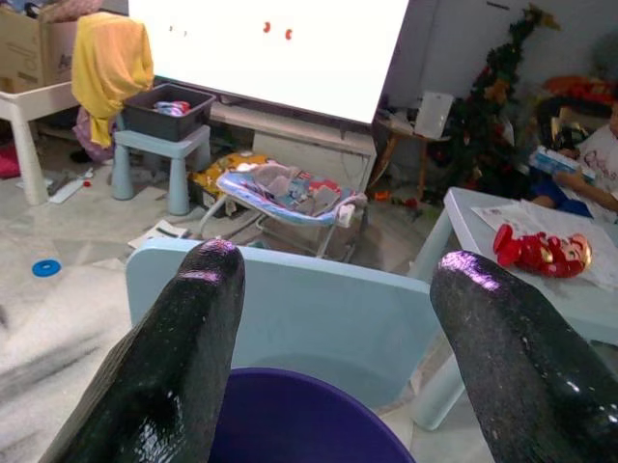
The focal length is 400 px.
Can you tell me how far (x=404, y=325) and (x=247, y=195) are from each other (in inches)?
28.46

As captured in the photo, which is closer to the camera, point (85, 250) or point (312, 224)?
point (312, 224)

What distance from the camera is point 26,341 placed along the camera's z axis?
0.98 meters

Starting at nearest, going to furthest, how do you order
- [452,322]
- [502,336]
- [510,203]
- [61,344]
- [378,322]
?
[502,336]
[452,322]
[378,322]
[61,344]
[510,203]

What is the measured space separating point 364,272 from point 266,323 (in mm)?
129

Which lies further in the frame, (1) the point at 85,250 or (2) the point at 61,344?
(1) the point at 85,250

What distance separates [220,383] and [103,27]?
1.52 m

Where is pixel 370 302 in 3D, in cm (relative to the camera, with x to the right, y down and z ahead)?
(6.8, 8.2, 45.4)

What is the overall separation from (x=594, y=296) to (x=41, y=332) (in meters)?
1.33

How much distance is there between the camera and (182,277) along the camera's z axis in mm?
78

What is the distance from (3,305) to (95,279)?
224 millimetres

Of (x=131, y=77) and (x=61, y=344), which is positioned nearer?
(x=61, y=344)

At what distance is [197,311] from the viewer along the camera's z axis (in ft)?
0.22

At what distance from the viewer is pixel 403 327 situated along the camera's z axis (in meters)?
0.47

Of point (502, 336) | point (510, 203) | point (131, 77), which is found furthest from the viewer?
point (131, 77)

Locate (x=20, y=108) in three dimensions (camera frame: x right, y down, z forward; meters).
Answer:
(-0.918, -0.390, 1.231)

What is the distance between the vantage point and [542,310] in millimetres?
72

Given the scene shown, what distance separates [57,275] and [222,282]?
52.09 inches

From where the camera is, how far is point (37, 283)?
1.13 m

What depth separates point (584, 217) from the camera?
3.951 feet

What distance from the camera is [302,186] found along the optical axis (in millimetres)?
1531

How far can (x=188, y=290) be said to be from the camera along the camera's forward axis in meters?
0.07

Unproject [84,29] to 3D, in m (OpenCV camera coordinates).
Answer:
(-0.701, -0.625, 1.201)
